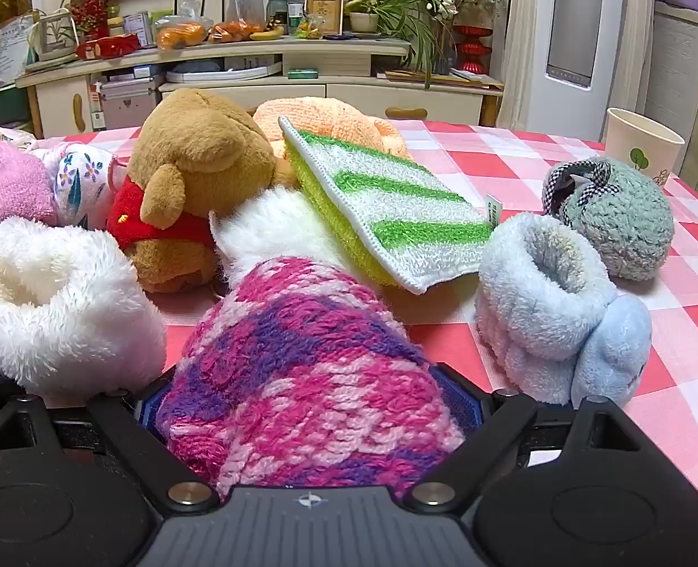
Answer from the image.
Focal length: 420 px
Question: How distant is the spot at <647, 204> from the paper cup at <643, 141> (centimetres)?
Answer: approximately 6.6 centimetres

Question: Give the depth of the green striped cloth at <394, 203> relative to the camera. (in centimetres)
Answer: approximately 14.1 centimetres

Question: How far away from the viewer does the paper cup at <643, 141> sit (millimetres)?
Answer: approximately 209 millimetres

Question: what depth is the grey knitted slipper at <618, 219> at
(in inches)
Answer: approximately 7.0 inches

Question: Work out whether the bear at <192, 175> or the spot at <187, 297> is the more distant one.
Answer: the spot at <187, 297>

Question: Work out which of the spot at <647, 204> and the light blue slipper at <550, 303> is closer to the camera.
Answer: the light blue slipper at <550, 303>

